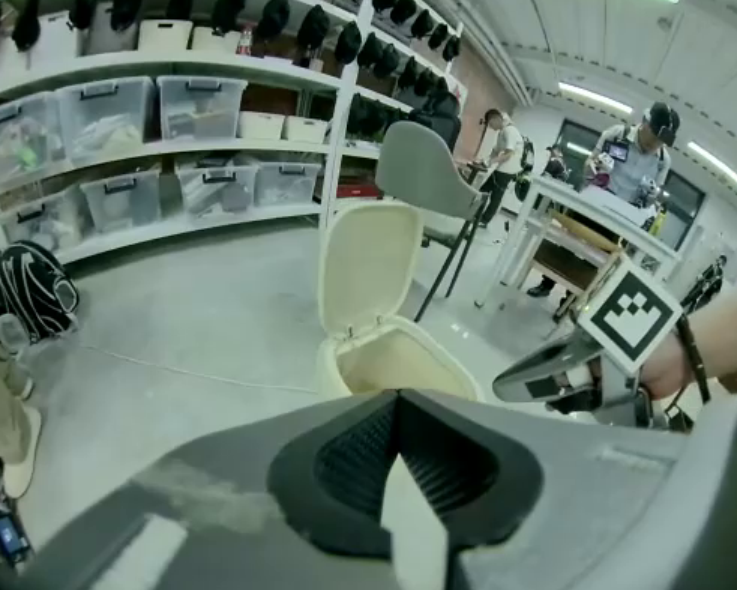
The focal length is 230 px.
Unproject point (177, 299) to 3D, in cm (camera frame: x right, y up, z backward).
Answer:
(-84.0, -3.5, -85.5)

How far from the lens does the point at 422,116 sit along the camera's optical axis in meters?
1.30

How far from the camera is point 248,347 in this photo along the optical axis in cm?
79.2

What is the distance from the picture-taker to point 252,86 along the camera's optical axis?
112.2cm

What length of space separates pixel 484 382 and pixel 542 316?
876 millimetres

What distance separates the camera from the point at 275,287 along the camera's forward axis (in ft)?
3.49

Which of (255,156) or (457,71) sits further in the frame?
(457,71)

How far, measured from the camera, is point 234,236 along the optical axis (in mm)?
1328

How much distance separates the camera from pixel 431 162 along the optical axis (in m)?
0.64

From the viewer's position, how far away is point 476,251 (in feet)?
6.38

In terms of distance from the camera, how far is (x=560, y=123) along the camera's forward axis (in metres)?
2.62

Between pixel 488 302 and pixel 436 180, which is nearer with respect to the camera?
pixel 436 180

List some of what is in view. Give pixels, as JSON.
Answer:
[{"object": "bin", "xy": [407, 367]}]

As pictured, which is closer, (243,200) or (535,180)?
(535,180)

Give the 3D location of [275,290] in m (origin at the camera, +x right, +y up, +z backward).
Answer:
(-0.441, 0.017, -1.045)

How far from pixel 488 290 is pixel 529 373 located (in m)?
1.16

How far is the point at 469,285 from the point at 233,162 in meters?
1.62

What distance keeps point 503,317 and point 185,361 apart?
1.55 metres
